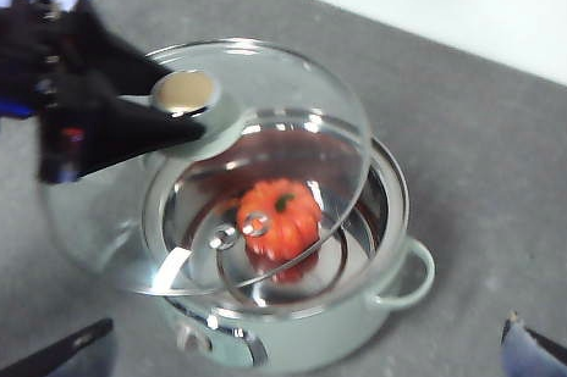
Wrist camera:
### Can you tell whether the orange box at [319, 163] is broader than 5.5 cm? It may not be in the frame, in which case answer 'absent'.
absent

### is the pumpkin at [278, 220] over 5 cm wide
It may not be in the frame, in which case answer 'absent'.
yes

